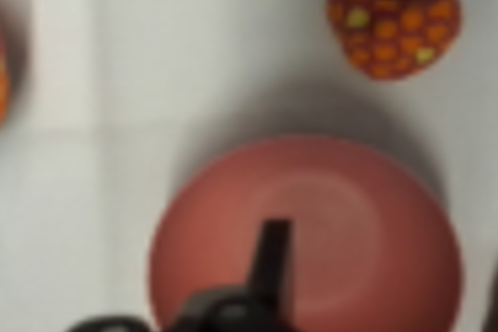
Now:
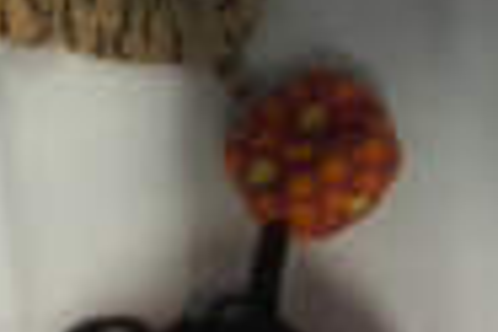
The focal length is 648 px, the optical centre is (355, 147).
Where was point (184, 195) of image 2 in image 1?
[292, 40]
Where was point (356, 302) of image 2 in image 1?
[412, 139]
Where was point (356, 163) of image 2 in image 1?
[429, 16]
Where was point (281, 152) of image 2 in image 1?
[373, 4]
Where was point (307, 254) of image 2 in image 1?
[381, 91]
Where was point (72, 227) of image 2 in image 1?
[206, 55]
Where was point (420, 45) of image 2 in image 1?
out of view
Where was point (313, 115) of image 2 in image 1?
out of view
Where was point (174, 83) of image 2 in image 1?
out of view
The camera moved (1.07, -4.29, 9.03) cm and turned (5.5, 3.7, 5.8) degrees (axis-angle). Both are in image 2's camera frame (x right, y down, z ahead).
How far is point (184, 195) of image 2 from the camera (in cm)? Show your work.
Match in image 1: (292, 40)
Lens distortion: small
Corrected for the turn = (292, 40) rotated by (-5.5, -3.7, -5.8) degrees = (243, 111)
Parallax in y = 111 - 195 = -84 px
Pixels from centre = 111 - 147 = -36 px
Depth = (focal length × move down - pixels from centre × move ahead) / parallax = (648 × (-4.29) - (-36) × 9.03) / (-84) = (-2779.92 - (-325.08)) / (-84) = -2454.84 / (-84) = 29.2 cm
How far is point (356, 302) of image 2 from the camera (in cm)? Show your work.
Match in image 1: (412, 139)
Lens distortion: small
Corrected for the turn = (412, 139) rotated by (-5.5, -3.7, -5.8) degrees = (372, 198)
Parallax in y = 198 - 302 = -104 px
Pixels from centre = 198 - 147 = 51 px
Depth = (focal length × move down - pixels from centre × move ahead) / parallax = (648 × (-4.29) - 51 × 9.03) / (-104) = (-2779.92 - 460.53) / (-104) = -3240.45 / (-104) = 31.2 cm
